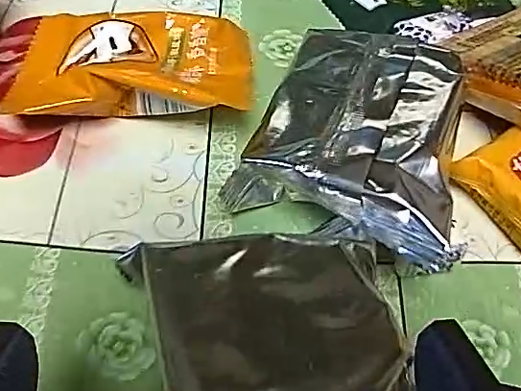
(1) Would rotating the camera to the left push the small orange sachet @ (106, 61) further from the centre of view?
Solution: no
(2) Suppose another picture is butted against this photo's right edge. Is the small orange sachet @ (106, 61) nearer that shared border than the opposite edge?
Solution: no
